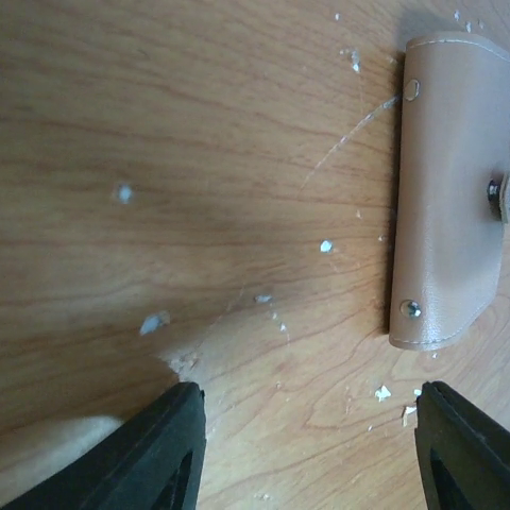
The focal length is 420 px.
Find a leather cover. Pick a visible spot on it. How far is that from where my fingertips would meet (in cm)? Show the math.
Where the fingertips would meet: pixel (308, 408), depth ~ 9.5 cm
Leather cover: pixel (460, 106), depth ~ 13.6 cm
Ahead = object depth - fingertip depth = 13.6 - 9.5 = 4.1 cm
Right of the fingertips ~ 5.1 cm
Down from the fingertips ~ -8.4 cm
Straight-line distance = sqrt(ahead**2 + right**2 + down**2) = sqrt(4.1**2 + 5.1**2 + (-8.4)**2) = 10.6 cm
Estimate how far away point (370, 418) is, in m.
0.162
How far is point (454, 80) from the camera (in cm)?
13.3
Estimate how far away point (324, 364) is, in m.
0.134
